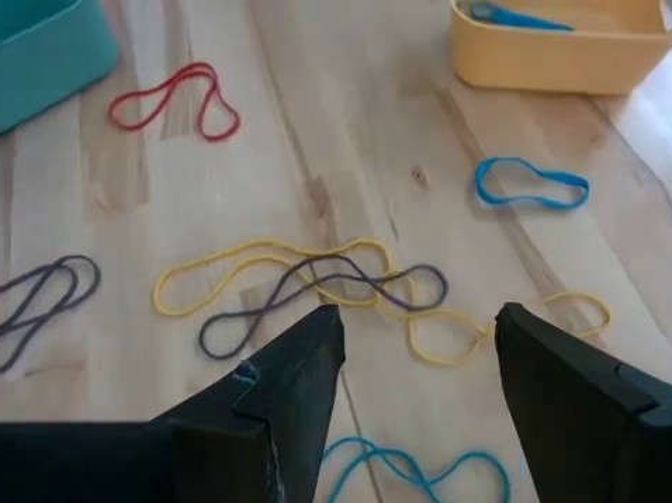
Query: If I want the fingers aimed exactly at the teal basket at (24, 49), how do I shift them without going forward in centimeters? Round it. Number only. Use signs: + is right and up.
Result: [-24, +7]
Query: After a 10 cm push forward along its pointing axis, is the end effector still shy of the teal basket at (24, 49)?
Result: yes
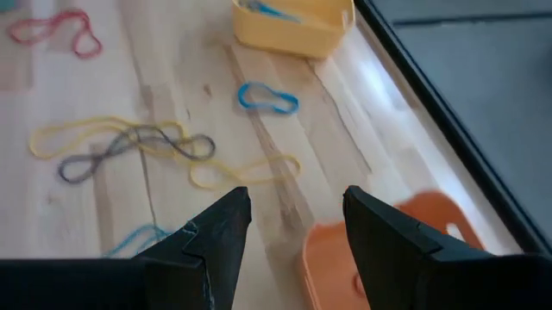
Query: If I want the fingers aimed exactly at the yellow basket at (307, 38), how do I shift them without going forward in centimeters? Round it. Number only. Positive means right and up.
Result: [+3, +7]
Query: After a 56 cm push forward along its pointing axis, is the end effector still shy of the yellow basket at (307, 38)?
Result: no
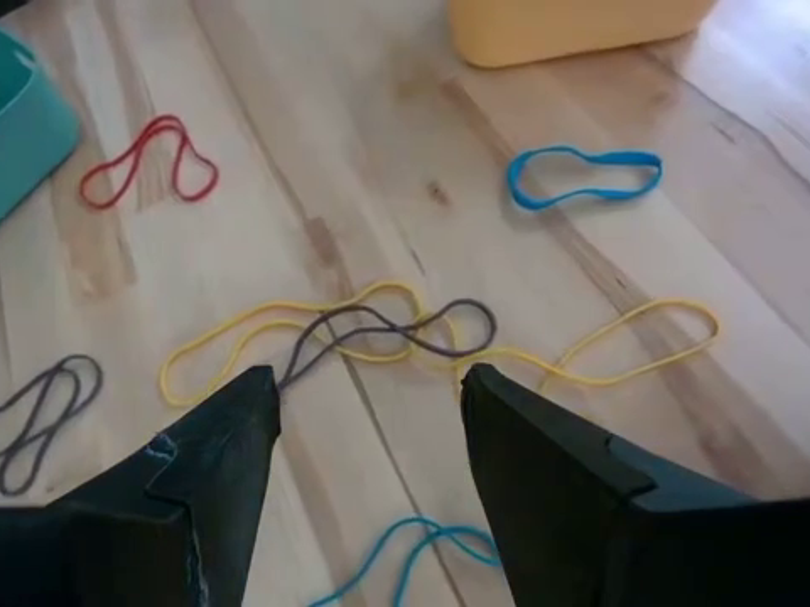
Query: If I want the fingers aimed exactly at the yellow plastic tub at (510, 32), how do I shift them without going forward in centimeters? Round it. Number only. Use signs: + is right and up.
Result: [+9, +9]
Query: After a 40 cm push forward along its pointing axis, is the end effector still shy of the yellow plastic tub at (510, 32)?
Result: no
